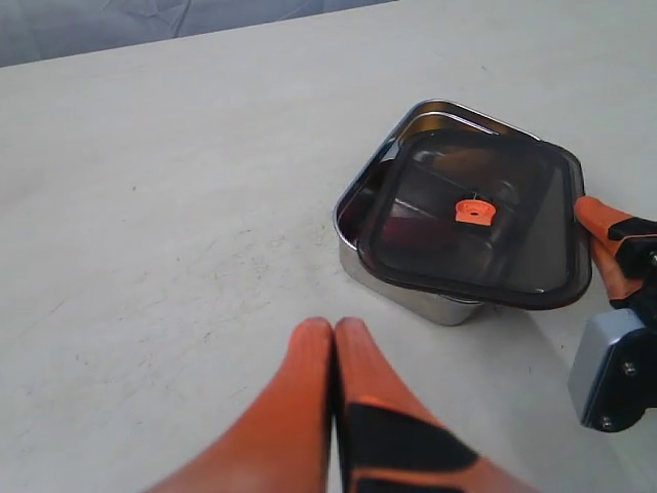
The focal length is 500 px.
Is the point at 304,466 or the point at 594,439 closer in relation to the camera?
the point at 304,466

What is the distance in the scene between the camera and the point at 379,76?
64.5 centimetres

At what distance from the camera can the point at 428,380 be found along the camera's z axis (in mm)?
398

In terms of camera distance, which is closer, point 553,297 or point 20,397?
point 553,297

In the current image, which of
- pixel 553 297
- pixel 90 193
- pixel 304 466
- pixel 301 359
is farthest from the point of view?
pixel 90 193

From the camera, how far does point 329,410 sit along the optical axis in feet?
0.303

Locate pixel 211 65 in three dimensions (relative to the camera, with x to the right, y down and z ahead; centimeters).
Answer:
(-14.4, -19.8, 63.5)

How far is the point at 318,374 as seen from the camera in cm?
9.0

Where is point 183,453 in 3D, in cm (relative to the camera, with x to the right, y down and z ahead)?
(-10.0, 16.0, 35.4)

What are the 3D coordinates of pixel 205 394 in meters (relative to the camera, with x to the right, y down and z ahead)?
(-0.090, 0.128, 0.379)

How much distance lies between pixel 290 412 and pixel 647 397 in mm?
242

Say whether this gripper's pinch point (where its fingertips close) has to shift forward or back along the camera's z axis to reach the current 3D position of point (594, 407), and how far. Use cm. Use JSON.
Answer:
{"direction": "forward", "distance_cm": 13.5}

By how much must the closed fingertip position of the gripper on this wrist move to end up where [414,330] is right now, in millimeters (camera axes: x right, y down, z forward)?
(71, 58, 304)

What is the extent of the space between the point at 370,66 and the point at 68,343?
0.472 meters

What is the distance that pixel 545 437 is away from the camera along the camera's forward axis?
377 mm

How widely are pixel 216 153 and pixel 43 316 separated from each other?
0.226 meters

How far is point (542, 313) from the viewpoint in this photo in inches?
17.38

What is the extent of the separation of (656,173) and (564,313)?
239 millimetres

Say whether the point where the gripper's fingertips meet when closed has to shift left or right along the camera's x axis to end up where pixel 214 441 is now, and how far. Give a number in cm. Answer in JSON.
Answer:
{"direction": "left", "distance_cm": 8.1}

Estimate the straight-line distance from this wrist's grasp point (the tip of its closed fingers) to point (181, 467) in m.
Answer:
0.285

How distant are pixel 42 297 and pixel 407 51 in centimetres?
52.1

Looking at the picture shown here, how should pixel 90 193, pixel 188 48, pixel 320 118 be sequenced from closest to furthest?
pixel 90 193 < pixel 320 118 < pixel 188 48

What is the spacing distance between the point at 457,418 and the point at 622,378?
160 mm

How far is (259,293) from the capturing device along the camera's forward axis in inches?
17.14

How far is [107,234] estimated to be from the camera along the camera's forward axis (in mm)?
464

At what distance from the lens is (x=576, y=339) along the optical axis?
0.428 metres

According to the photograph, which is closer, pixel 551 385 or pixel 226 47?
pixel 551 385
